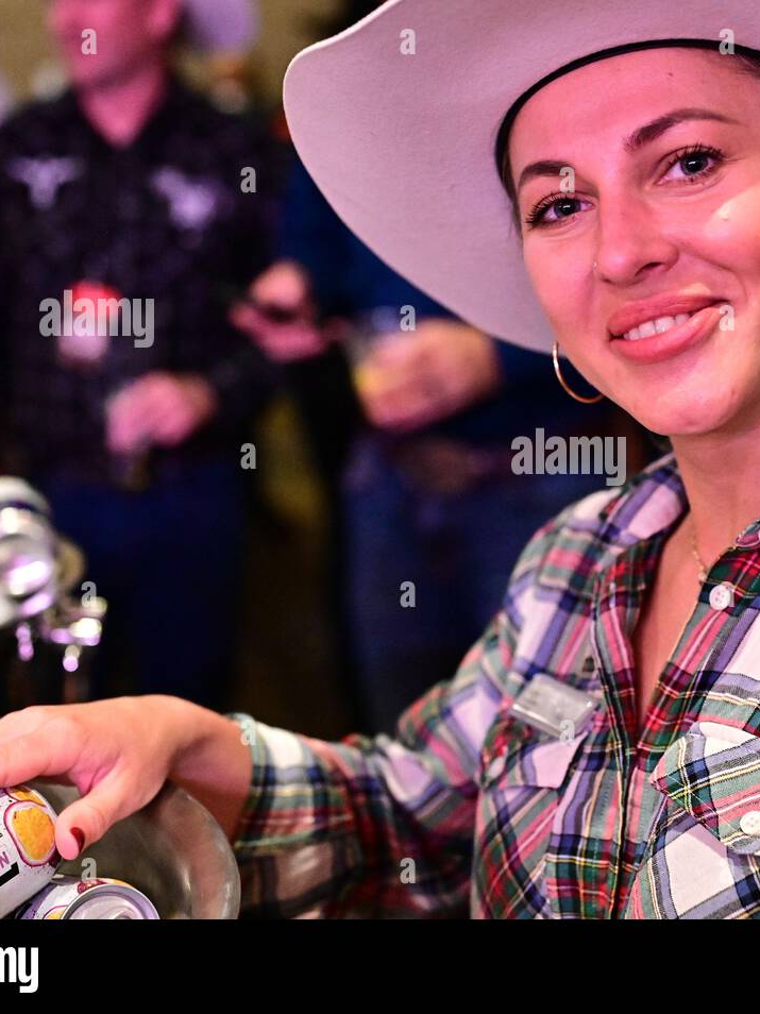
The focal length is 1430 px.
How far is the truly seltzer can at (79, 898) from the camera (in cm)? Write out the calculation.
Edge pixels: (16, 916), (160, 916)
Actual size: about 9.6 cm
Size in pixels = 160 - 16 = 144 px
Depth = focal length * actual size / size in pixels = 1430 * 9.6 / 144 = 95.3 cm
